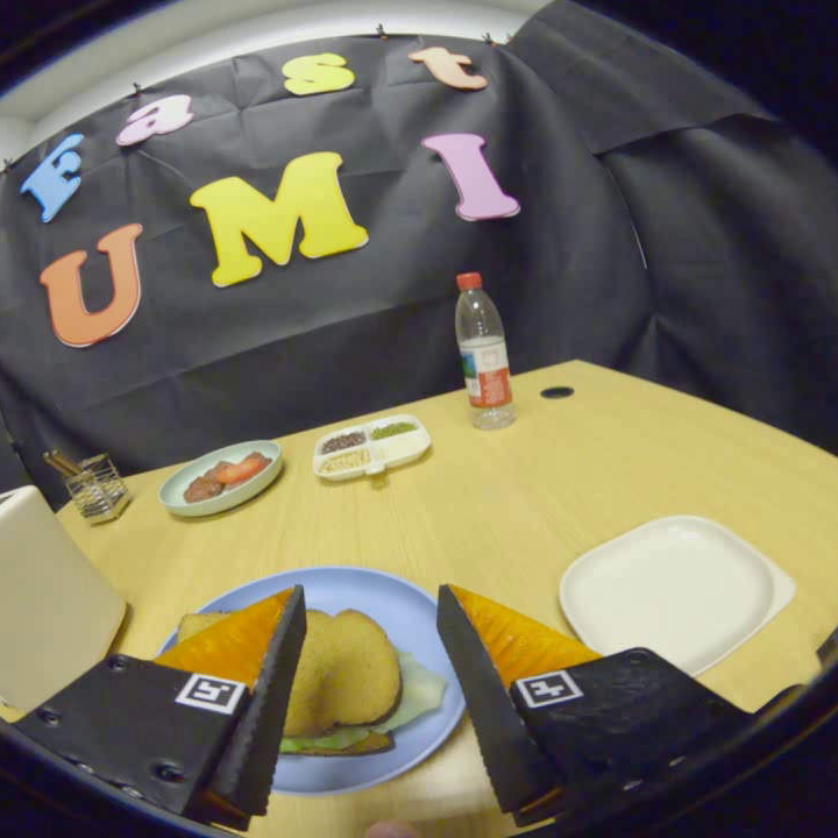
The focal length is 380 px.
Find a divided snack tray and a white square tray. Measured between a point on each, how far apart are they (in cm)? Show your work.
Divided snack tray: pixel (373, 447), depth ~ 53.7 cm
White square tray: pixel (673, 588), depth ~ 16.8 cm
Offset across the image ~ 22.7 cm
Depth offset = 53.7 - 16.8 = 36.9 cm
Total distance = sqrt(offset across the image**2 + depth offset**2) = sqrt(22.7**2 + 36.9**2) = 43.3 cm
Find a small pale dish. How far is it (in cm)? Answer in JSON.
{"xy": [221, 477], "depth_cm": 54.2}
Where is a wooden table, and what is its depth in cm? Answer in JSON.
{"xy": [510, 512], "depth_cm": 32.9}
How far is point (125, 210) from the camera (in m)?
0.611
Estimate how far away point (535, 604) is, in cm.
21.3
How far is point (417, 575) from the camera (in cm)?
27.7
